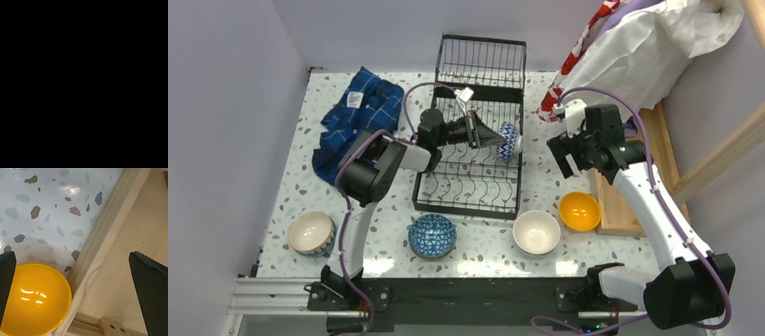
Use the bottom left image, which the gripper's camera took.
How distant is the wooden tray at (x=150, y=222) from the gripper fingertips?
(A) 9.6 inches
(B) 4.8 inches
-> (A) 9.6 inches
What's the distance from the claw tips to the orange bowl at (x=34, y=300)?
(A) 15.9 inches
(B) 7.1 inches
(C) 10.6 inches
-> (B) 7.1 inches
